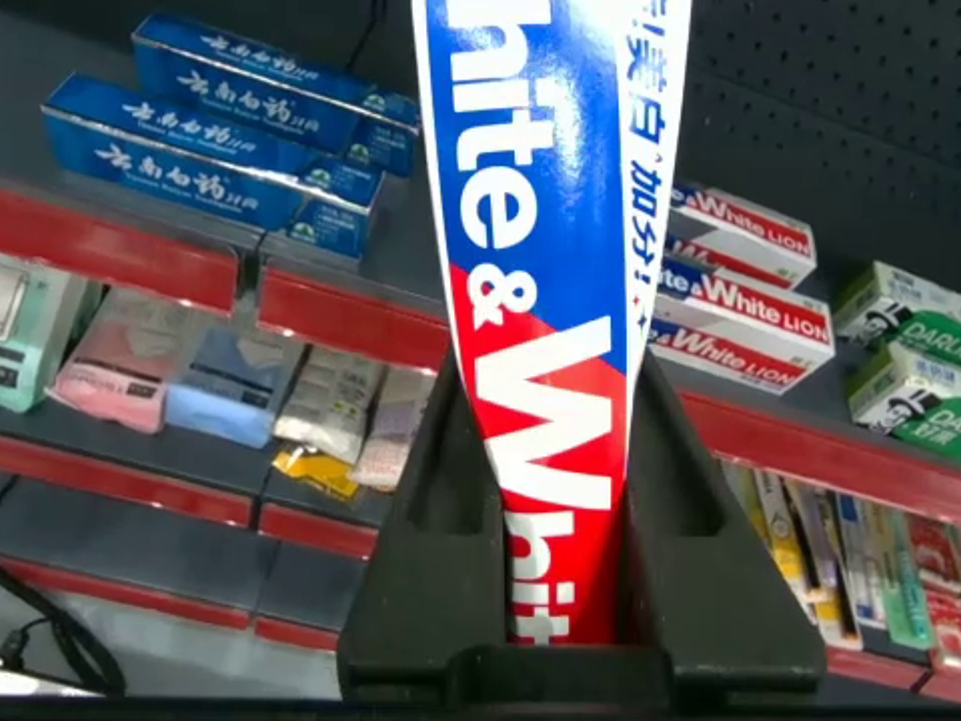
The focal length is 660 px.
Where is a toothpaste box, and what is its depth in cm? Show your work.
Pixel: (207, 67)
Edges: (134, 42), (414, 140)
Apparent span = sqrt((414 - 134)**2 + (140 - 42)**2) = 297 px
True span ~ 18.2 cm
Distance = focal length * true span / apparent span = 660 * 18.2 / 297 = 40.4 cm
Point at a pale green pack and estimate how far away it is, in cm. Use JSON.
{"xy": [923, 401], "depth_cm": 42.3}
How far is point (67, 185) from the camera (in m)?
0.387
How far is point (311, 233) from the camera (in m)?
0.397
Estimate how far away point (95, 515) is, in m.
1.042
